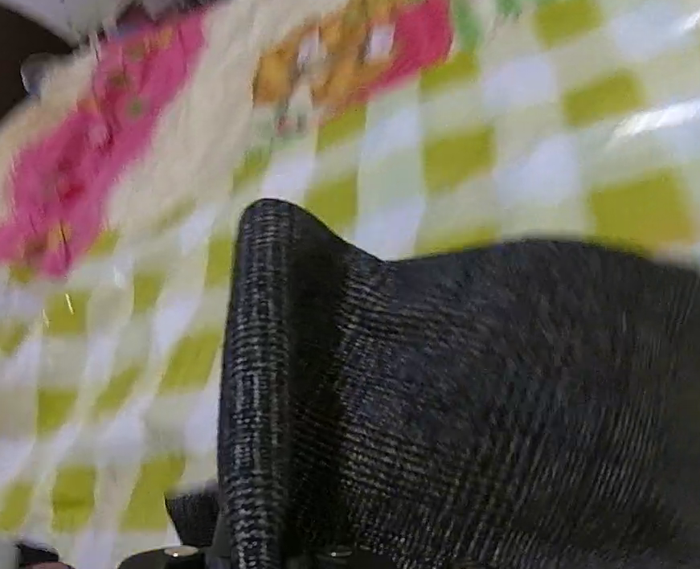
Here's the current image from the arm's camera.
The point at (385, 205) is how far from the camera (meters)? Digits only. 0.437
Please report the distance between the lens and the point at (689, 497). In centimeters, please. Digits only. 16.4
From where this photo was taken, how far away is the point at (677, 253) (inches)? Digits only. 10.5
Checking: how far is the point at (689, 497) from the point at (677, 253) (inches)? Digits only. 5.6
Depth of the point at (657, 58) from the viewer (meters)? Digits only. 0.353
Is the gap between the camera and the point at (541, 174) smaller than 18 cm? nope
